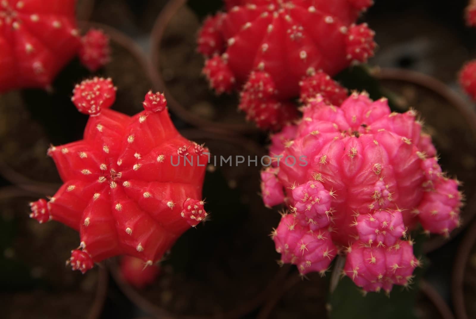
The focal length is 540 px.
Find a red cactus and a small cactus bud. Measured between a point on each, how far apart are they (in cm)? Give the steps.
Red cactus: at (124, 181), depth ≈ 14.1 cm
Small cactus bud: at (94, 95), depth ≈ 15.0 cm
Difference in the image plane ≈ 2.6 cm
Depth difference = 15.0 − 14.1 = 0.9 cm
Distance = √(difference in the image plane² + depth difference²) = √(2.6² + 0.9²) = 2.8 cm
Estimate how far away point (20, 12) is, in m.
0.17
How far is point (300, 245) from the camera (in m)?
0.14
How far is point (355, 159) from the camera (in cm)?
13.5
